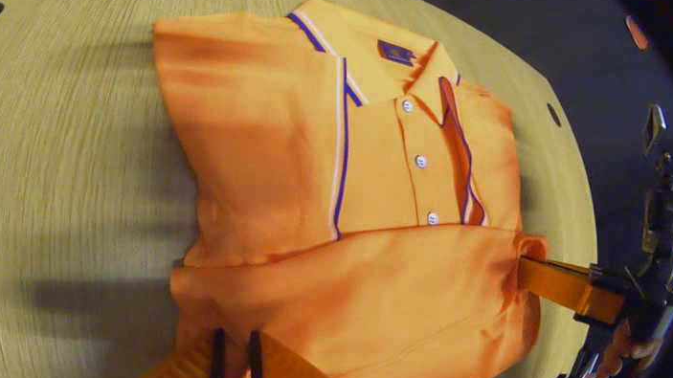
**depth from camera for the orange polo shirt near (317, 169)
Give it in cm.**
Approximately 18.2 centimeters.

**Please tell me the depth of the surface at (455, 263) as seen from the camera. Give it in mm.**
Approximately 222 millimeters.

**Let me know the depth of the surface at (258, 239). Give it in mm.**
Approximately 155 millimeters.

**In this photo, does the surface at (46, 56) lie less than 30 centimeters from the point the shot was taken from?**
Yes.

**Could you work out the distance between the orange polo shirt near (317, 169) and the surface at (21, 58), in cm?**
Approximately 24.5 centimeters.

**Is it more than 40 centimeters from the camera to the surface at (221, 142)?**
No.

